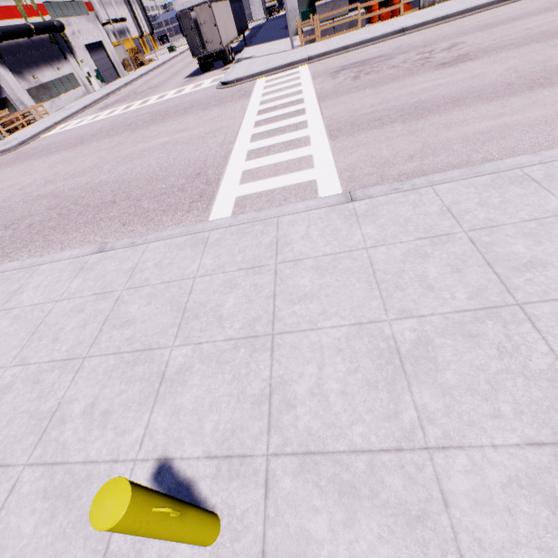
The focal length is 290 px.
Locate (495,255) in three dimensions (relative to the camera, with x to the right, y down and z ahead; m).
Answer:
(2.54, -0.28, 3.41)

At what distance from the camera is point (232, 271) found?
437 cm

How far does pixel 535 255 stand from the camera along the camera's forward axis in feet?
10.8

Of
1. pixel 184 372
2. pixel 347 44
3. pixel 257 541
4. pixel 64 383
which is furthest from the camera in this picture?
pixel 347 44

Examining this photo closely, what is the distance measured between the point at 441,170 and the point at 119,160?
11504 millimetres

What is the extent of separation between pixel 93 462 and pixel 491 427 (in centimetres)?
358

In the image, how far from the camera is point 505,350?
263cm

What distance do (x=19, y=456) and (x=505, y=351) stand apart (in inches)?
196

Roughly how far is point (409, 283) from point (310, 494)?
2.41m

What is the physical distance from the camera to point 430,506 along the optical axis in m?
2.00

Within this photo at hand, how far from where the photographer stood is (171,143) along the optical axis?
448 inches

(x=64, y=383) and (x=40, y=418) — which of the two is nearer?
(x=40, y=418)

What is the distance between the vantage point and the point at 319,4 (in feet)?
59.1

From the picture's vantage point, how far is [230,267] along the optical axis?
175 inches

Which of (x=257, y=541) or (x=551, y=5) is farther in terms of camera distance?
(x=551, y=5)

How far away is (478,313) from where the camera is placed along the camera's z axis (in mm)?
2942

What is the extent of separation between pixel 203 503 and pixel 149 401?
1226mm

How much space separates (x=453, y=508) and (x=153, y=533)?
1.94m

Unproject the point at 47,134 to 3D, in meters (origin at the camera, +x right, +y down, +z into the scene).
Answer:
(-17.58, -10.94, 21.80)

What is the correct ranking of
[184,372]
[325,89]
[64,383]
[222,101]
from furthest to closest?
[222,101]
[325,89]
[64,383]
[184,372]

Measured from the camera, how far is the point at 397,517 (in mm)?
2003

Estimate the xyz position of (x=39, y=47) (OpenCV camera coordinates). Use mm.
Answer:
(-25638, -24749, 30831)

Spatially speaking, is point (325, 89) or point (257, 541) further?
point (325, 89)
